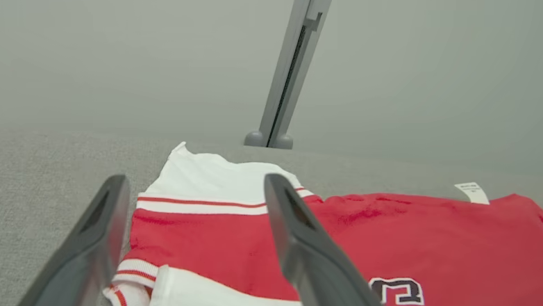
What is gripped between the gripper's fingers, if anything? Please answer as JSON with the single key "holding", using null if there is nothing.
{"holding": null}

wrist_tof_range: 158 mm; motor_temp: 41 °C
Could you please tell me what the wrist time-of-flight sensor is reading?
158 mm

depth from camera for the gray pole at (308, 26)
Approx. 69.3 centimeters

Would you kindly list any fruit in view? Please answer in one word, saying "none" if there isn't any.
None

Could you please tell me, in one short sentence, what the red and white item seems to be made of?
It seems to be made of soft fabric.

